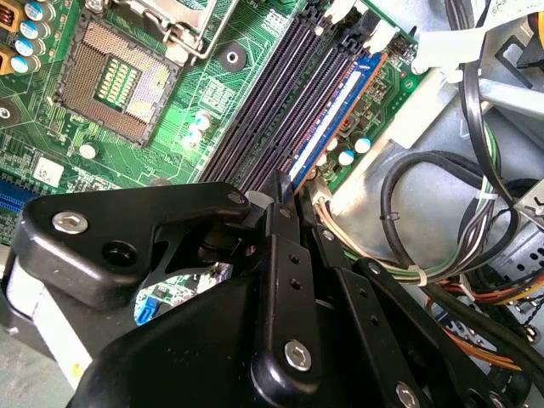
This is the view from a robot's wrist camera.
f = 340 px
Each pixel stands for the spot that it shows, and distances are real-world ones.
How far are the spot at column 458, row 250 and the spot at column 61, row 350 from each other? 16.3cm.
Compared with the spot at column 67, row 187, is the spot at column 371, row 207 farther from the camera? Yes.
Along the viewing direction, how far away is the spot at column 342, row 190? 19.6cm.
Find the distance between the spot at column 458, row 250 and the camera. 16.1cm.
